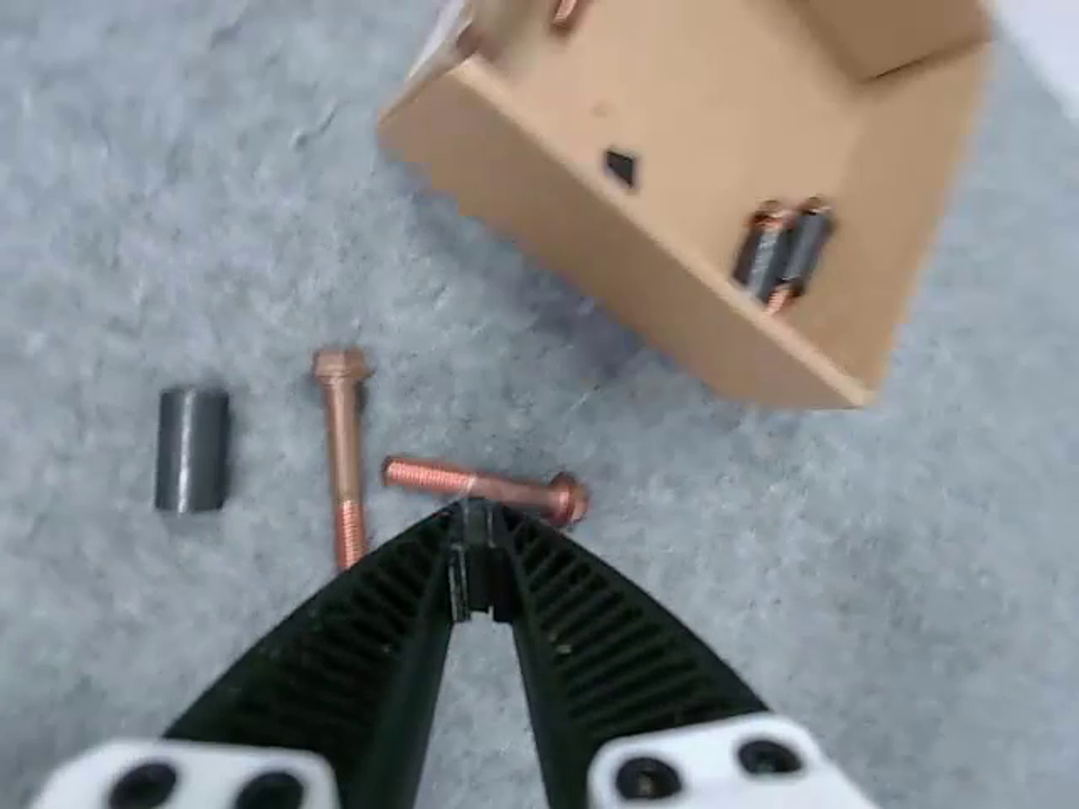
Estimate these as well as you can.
length (the loose black sleeve) = 3.4 cm
line length the slanted bolt at [341, 457] to the loose black sleeve at [194, 445] = 4.1 cm
distance camera to the loose black sleeve = 20.7 cm
